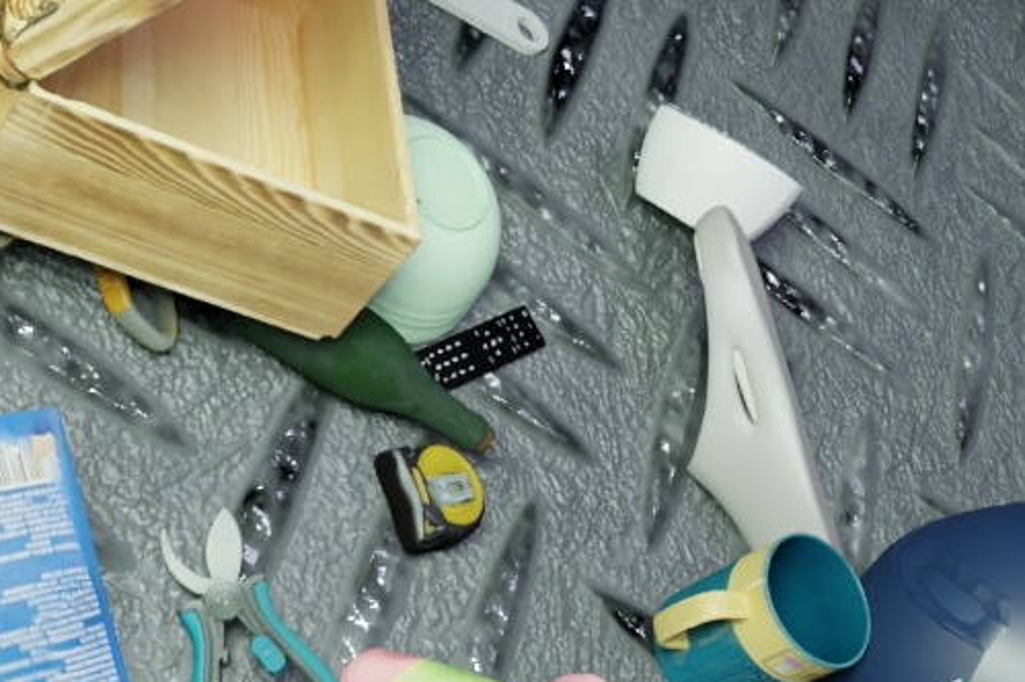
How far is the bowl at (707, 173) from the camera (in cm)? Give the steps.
Edge pixels: (645, 132), (786, 212)
True size ~ 11.4 cm
Size in pixels = sqrt((786 - 645)**2 + (212 - 132)**2) = 162 px
Focal length ~ 1880 px
Distance from the camera = focal length * true size / size in pixels = 1880 * 11.4 / 162 = 132.3 cm
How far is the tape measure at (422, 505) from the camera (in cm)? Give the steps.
Edge pixels: (403, 446), (439, 550)
True size ~ 6.4 cm
Size in pixels = sqrt((439 - 403)**2 + (550 - 446)**2) = 110 px
Distance from the camera = focal length * true size / size in pixels = 1880 * 6.4 / 110 = 109.4 cm
